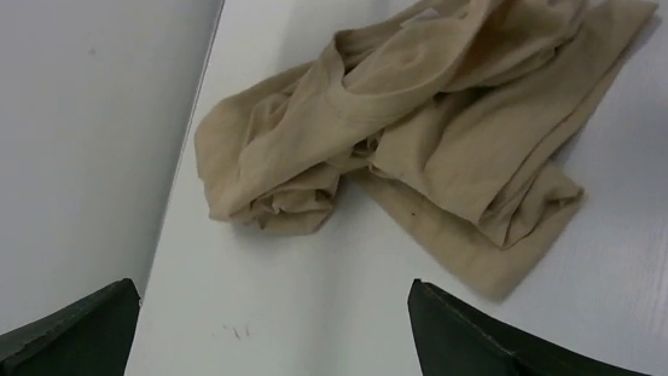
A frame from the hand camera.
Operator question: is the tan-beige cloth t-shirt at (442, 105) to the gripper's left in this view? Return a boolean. false
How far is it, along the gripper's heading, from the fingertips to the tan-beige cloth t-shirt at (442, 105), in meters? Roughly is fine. About 0.20 meters, forward only.
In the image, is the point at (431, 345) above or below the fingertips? In the image, the point at (431, 345) is below the fingertips.
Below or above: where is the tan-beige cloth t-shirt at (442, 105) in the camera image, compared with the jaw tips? The tan-beige cloth t-shirt at (442, 105) appears above the jaw tips in the camera image.
